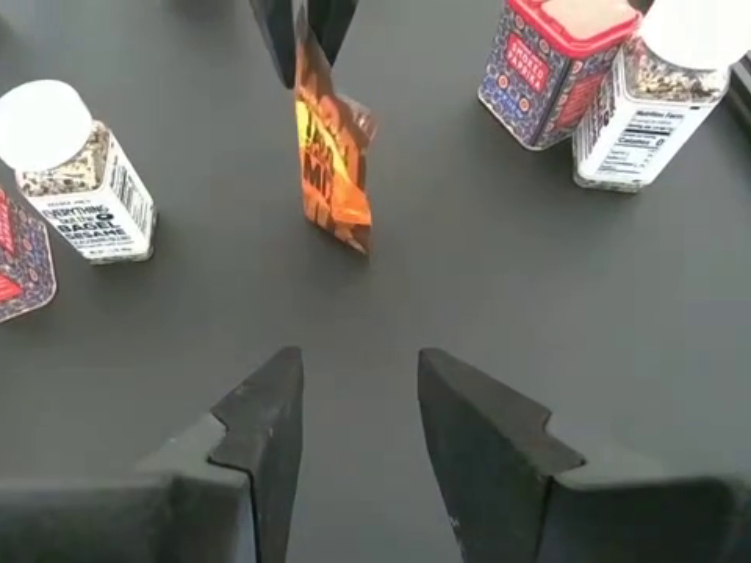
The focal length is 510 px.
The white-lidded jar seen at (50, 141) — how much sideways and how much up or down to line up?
12.6 cm to the left, 3.6 cm up
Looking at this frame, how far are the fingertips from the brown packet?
Approximately 14.7 cm
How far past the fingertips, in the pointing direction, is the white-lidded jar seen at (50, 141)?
Approximately 13.5 cm
